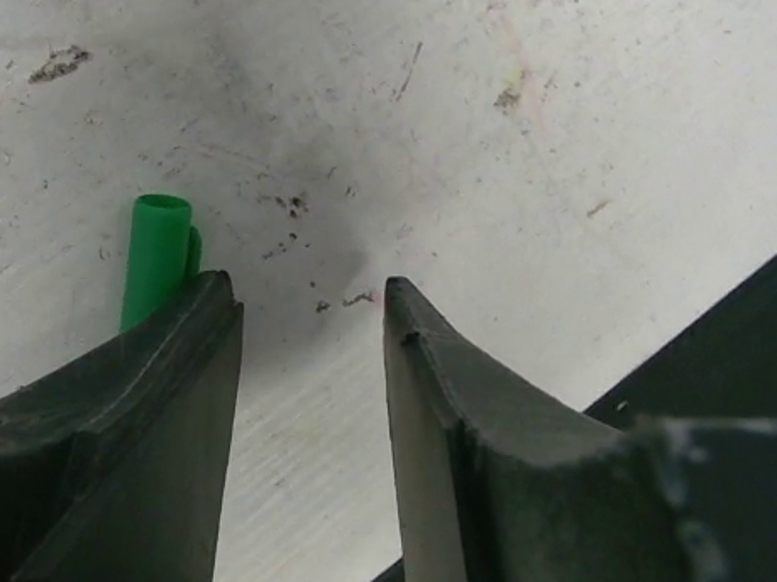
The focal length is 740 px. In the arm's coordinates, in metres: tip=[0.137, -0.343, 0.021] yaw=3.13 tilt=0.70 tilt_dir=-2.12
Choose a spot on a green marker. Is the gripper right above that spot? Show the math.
Green marker: pixel (163, 256)
Where the gripper would land: (286, 267)
Offset right in the picture ≈ -0.027 m
Offset up in the picture ≈ 0.009 m
Picture right, in the arm's axes = (cos(yaw), sin(yaw)) = (cos(3.13), sin(3.13)) = (-1.000, 0.012)
Picture up, in the arm's axes = (-sin(yaw), cos(yaw)) = (-0.012, -1.000)
Move = offset right * picture right + offset up * picture up = -0.027 * (-1.000, 0.012) + 0.009 * (-0.012, -1.000) = (0.027, -0.009) m
New position = tip + move = (0.137, -0.343) + (0.027, -0.009) = (0.164, -0.352) m
Length of the move = sqrt(0.027^2 + (-0.009)^2) = 0.028 m
Lined up (within 0.02 m)? 0.028 >= 0.02, so no
